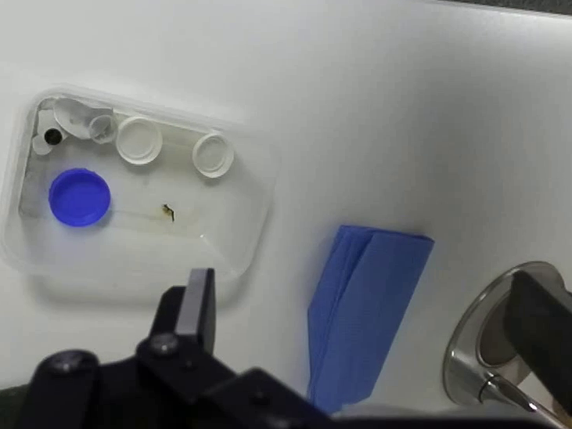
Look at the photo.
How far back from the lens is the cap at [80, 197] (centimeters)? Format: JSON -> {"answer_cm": 38}
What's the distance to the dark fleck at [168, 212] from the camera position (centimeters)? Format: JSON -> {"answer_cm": 42}
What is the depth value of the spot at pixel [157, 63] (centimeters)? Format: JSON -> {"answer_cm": 38}
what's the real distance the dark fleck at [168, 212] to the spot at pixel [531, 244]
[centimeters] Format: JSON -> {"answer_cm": 43}
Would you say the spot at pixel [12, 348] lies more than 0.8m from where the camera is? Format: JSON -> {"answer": false}
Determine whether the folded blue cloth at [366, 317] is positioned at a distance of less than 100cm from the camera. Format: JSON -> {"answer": true}
